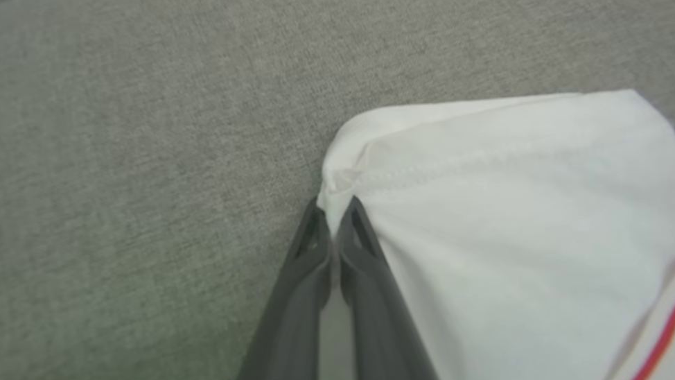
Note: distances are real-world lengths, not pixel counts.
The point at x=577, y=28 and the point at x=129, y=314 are 168 mm apart.
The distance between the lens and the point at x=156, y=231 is 94 mm.
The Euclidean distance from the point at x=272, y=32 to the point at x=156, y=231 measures 72 mm.
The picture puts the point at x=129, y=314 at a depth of 88 mm.
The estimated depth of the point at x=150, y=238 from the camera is 93 mm.
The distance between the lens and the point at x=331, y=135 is 103 mm.
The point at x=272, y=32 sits 112 mm from the camera.
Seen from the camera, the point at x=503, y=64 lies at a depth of 111 mm.
